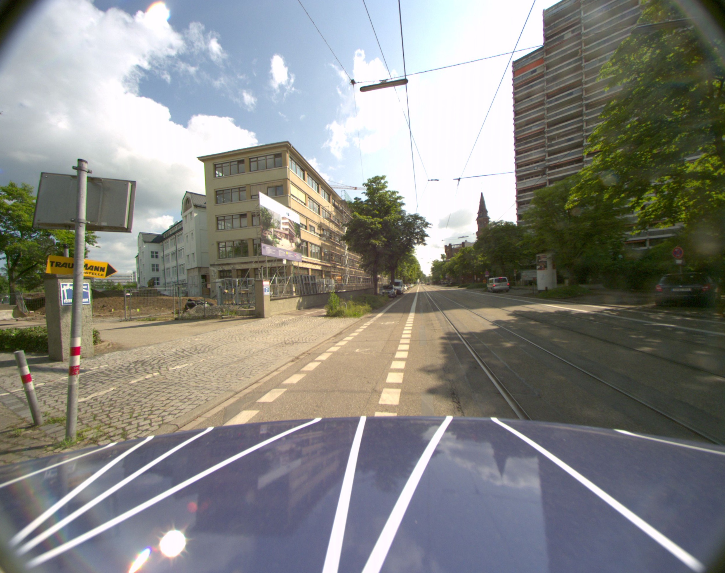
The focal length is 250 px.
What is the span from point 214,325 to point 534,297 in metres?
23.5

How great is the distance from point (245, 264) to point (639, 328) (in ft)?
126

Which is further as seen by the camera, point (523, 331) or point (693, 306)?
point (693, 306)

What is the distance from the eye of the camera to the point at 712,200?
11864 mm

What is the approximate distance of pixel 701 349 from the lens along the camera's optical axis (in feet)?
17.2

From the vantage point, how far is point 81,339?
5979mm

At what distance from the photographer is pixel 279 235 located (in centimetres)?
1580

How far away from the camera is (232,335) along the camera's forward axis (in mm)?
9347

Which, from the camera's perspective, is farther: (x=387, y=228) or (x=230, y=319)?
(x=387, y=228)

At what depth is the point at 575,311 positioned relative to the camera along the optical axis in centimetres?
1169

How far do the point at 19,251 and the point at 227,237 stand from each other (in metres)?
18.4

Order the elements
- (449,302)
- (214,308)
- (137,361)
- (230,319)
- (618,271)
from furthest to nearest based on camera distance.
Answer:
(618,271) > (449,302) > (214,308) > (230,319) > (137,361)

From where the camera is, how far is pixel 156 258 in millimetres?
77016

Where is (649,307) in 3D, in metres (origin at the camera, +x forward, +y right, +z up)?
(12.06, 13.51, -0.86)

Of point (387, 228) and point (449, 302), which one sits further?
point (387, 228)

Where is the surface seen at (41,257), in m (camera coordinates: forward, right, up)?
(22.33, -28.31, 2.78)

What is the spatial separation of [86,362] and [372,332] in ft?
24.5

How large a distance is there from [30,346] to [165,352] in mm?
3191

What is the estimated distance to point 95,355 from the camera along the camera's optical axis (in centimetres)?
647

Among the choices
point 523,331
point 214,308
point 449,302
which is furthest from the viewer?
point 449,302

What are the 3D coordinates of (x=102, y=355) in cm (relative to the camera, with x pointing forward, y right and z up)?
(658, -675, -171)

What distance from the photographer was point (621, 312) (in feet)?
36.2

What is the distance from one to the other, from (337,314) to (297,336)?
438 cm
